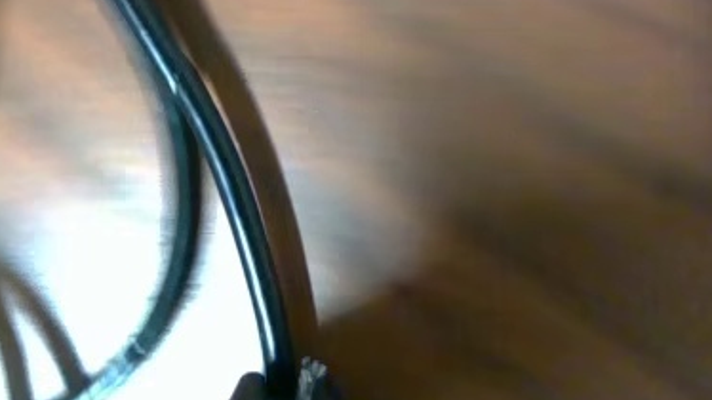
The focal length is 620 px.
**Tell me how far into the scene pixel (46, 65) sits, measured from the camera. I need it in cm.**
9.4 cm

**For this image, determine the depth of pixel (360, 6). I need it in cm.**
8.9 cm

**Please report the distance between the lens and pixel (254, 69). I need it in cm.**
9.1 cm

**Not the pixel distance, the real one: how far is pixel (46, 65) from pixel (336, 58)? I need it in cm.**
4.7 cm

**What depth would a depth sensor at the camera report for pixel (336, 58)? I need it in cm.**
9.0 cm

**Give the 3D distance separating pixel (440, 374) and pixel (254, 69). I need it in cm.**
5.3 cm

